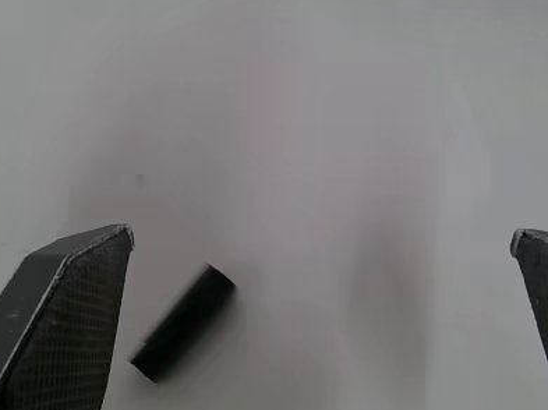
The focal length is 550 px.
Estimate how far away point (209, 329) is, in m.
0.14
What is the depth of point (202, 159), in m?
0.17
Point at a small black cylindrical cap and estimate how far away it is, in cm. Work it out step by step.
Pixel: (184, 324)
Endpoints: (144, 375), (225, 275)
Apparent size = √((225 − 144)² + (375 − 275)²) = 129 px
Physical size ≈ 3.3 cm
Depth = focal length × physical size ÷ apparent size = 550 × 3.3 ÷ 129 = 14.1 cm
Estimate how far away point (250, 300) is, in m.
0.14
